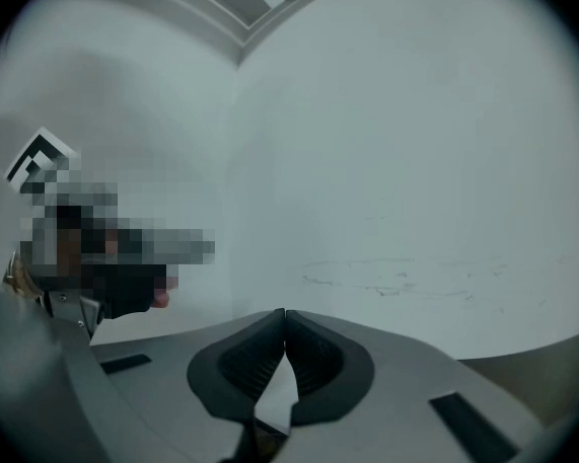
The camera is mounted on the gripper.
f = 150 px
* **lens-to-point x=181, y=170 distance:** 36.5 cm
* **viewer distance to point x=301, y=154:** 31.5 cm
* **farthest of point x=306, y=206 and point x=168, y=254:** Point x=306, y=206
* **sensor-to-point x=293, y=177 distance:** 32.9 cm
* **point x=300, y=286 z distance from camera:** 33.7 cm
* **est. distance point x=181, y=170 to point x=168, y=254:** 38.0 cm
